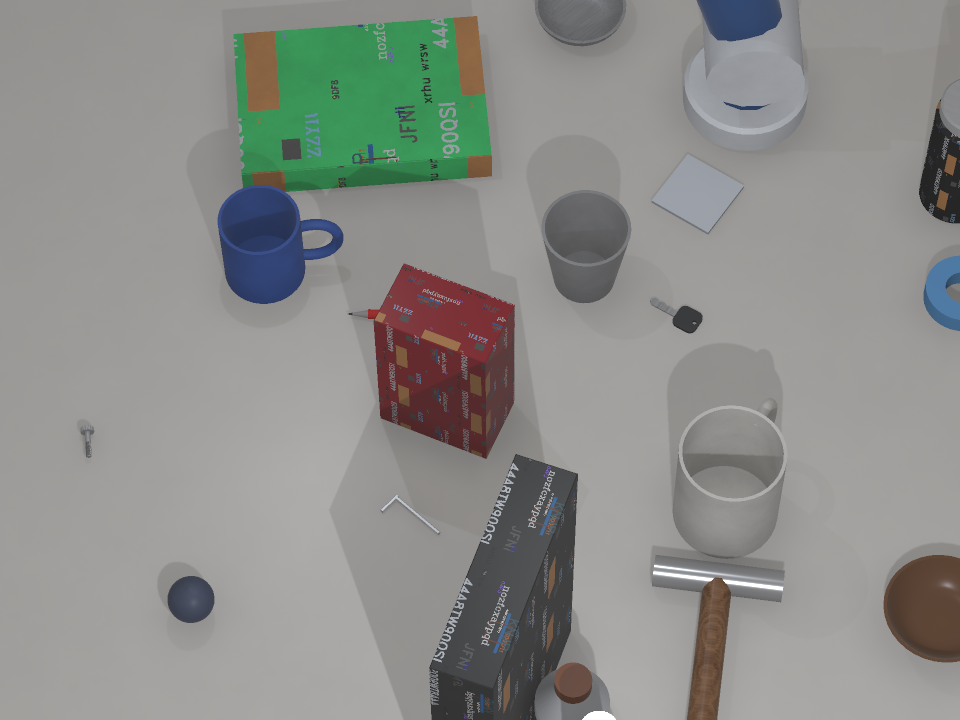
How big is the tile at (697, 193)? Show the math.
Actual span ≈ 6.1 cm
Opposite edges: (669, 177), (725, 210)
Apparent span = √((725 − 669)² + (210 − 177)²) = 65 px
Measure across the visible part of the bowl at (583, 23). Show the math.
Actual span ≈ 7.7 cm
Opposite edges: (539, 23), (621, 23)
Apparent span = 621 − 539 = 82 px
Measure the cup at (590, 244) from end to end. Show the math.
Actual span ≈ 9.8 cm
Opposite edges: (577, 191), (603, 297)
Apparent span = √((603 − 577)² + (297 − 191)²) = 109 px
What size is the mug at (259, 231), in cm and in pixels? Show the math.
Actual span ≈ 9.9 cm
Opposite edges: (227, 198), (303, 276)
Apparent span = √((303 − 227)² + (276 − 198)²) = 109 px
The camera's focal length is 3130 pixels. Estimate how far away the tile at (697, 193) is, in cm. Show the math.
Distance from the camera = focal length × actual span / apparent span = 3130 × 6.1 / 65 = 293.7 cm
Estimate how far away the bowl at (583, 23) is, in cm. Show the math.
Distance from the camera = focal length × actual span / apparent span = 3130 × 7.7 / 82 = 293.9 cm
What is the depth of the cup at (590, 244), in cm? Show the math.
Distance from the camera = focal length × actual span / apparent span = 3130 × 9.8 / 109 = 281.4 cm
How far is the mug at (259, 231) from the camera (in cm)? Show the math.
Distance from the camera = focal length × actual span / apparent span = 3130 × 9.9 / 109 = 284.3 cm
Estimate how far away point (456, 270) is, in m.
2.82
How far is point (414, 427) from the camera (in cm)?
273.5
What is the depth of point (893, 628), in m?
2.62
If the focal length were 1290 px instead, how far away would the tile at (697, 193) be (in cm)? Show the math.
Distance from the camera = focal length × actual span / apparent span = 1290 × 6.1 / 65 = 121.1 cm
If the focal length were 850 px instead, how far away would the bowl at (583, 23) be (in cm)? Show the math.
Distance from the camera = focal length × actual span / apparent span = 850 × 7.7 / 82 = 79.8 cm
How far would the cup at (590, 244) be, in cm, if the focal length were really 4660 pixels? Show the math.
Distance from the camera = focal length × actual span / apparent span = 4660 × 9.8 / 109 = 419.0 cm
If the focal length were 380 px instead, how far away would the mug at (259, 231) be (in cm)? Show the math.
Distance from the camera = focal length × actual span / apparent span = 380 × 9.9 / 109 = 34.5 cm
